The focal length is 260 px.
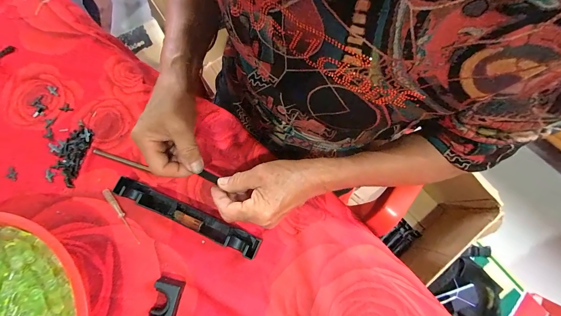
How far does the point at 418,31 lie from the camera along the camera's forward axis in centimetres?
16.0

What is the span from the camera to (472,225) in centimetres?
66.1

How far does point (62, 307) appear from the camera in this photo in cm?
27.7

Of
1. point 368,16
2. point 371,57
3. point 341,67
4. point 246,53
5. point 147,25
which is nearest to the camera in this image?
point 368,16

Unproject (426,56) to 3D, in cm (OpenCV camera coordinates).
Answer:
(10.0, -6.9, 17.8)

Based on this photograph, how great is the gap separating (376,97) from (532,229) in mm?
1163

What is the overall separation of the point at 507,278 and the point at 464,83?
0.834 metres

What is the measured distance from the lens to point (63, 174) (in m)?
0.355

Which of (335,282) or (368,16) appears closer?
(368,16)

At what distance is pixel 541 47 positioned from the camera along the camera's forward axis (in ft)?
0.449

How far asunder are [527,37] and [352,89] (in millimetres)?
111

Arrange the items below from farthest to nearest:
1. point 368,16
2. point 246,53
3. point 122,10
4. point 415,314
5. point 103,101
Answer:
point 122,10 → point 103,101 → point 415,314 → point 246,53 → point 368,16

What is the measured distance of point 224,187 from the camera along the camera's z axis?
28.6 cm

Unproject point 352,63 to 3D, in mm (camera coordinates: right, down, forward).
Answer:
(57, -75, 206)

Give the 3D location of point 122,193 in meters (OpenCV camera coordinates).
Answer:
(-0.198, 0.045, 0.321)

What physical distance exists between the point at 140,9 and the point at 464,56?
1.209 m

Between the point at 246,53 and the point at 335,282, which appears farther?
the point at 335,282

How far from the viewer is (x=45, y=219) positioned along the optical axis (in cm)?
33.9

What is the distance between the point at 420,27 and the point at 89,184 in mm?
415

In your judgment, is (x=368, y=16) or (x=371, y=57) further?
(x=371, y=57)

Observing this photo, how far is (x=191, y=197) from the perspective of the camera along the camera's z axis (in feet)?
1.122

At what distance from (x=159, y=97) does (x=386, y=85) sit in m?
0.221

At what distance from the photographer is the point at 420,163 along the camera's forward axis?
0.286 m
